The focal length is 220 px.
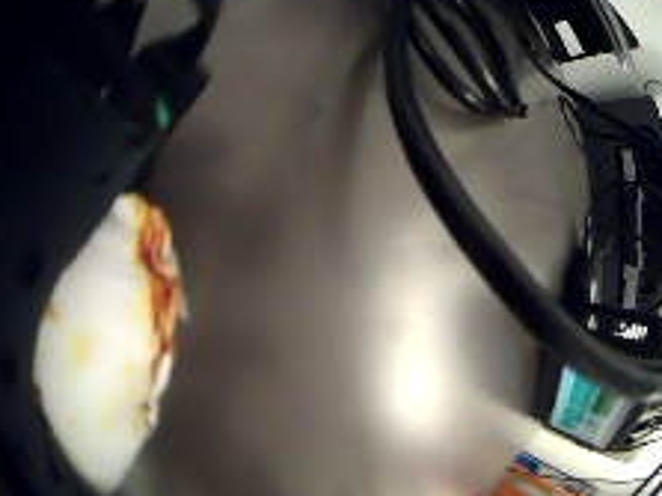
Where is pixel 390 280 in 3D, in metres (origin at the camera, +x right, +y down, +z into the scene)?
(0.019, 0.010, 0.069)

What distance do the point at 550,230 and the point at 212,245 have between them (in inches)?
6.42

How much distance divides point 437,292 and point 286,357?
0.054 metres

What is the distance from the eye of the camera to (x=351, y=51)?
0.062 m

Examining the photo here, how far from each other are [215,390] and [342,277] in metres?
0.051

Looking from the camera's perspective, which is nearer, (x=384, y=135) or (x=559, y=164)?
(x=384, y=135)

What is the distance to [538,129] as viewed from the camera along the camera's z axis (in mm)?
91

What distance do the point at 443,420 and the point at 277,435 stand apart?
71mm

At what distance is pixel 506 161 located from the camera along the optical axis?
0.265 ft

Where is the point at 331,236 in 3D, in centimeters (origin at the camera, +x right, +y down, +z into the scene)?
(0.0, -0.3, 6.5)

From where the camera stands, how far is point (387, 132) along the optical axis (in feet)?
0.217

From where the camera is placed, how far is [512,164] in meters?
0.082

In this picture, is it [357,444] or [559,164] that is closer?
[357,444]

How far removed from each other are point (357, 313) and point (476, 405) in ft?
0.279

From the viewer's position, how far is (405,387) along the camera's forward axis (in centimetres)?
7.0

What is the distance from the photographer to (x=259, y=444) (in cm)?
5.6

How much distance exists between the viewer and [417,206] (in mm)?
69

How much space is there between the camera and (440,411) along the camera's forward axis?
0.246 ft

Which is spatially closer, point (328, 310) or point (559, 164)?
point (328, 310)

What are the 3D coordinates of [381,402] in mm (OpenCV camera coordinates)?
(16, 55, 68)
